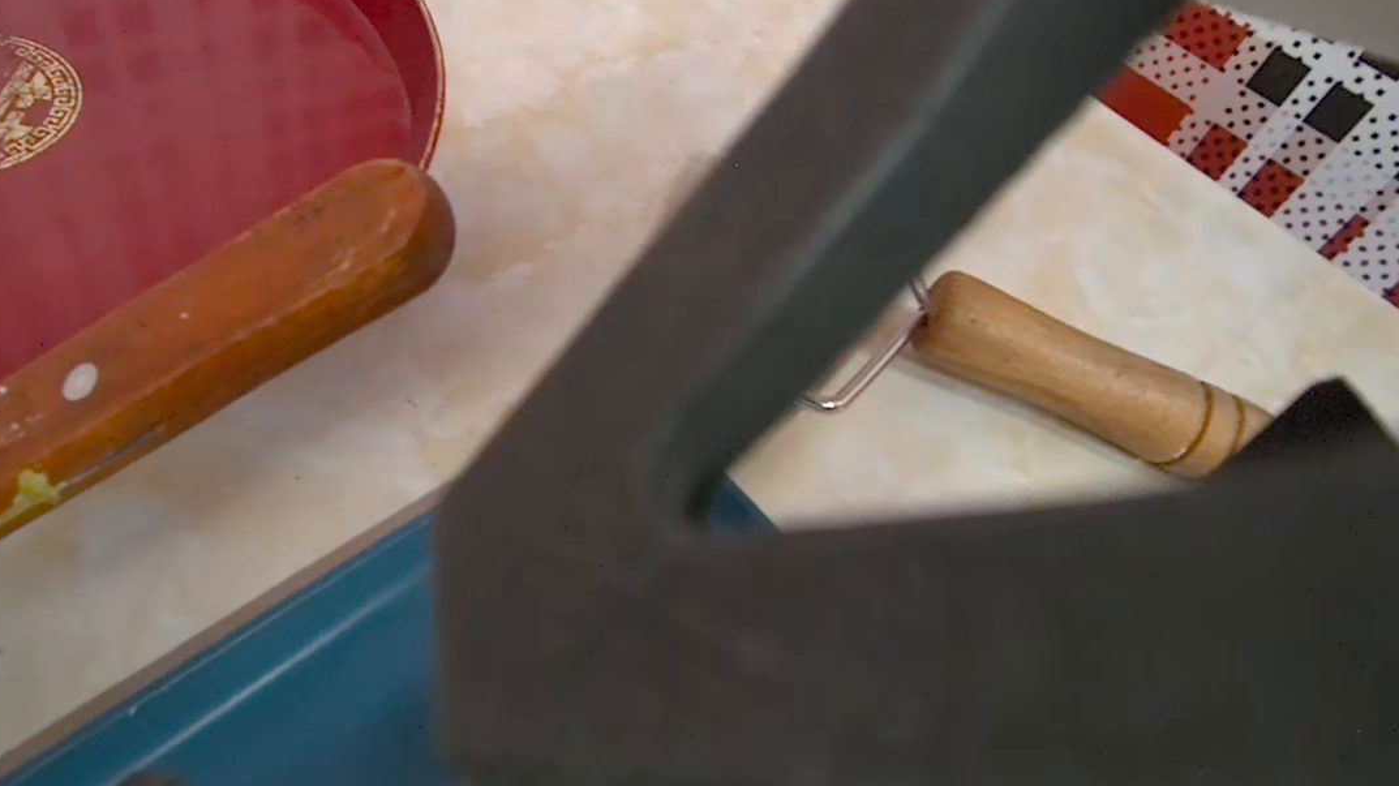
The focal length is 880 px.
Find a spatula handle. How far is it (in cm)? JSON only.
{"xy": [355, 248], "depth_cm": 15.2}
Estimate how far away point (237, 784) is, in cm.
17.2
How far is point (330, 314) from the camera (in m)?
0.152
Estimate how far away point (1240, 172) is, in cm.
46.9
